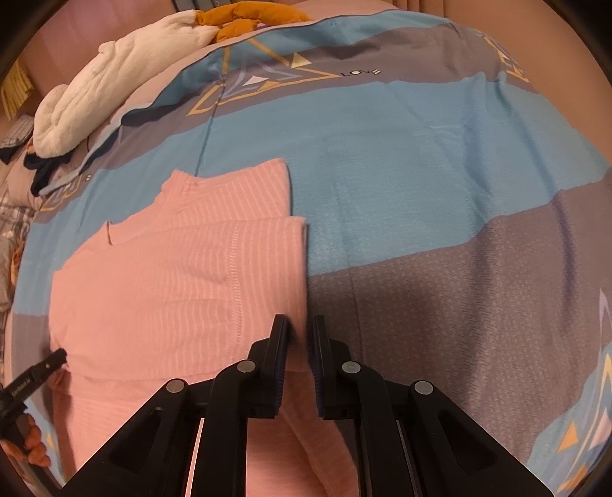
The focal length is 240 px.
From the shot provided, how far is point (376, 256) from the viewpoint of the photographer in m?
0.14

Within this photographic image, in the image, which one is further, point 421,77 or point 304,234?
point 421,77

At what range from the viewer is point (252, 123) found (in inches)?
9.25

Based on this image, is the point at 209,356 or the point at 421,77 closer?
the point at 209,356

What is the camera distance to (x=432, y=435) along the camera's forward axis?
0.141 feet

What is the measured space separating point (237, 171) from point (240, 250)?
8.8 centimetres

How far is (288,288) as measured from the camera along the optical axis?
5.12 inches

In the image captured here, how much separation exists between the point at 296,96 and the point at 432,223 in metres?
0.24

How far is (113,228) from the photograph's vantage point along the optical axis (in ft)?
0.69

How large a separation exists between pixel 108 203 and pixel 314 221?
30.0 cm

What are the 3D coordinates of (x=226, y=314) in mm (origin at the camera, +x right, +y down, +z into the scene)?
(-47, 30, 132)

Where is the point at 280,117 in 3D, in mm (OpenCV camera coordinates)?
(-29, -163, 229)

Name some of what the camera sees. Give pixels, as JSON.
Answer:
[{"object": "white fluffy blanket", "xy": [114, 77]}, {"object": "orange cloth", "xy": [244, 15]}]

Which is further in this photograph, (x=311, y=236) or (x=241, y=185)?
(x=241, y=185)

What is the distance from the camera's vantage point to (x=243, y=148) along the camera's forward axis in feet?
0.70

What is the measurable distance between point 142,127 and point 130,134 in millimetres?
29

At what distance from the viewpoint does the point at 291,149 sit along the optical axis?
0.20m

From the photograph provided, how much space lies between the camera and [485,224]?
0.13 metres
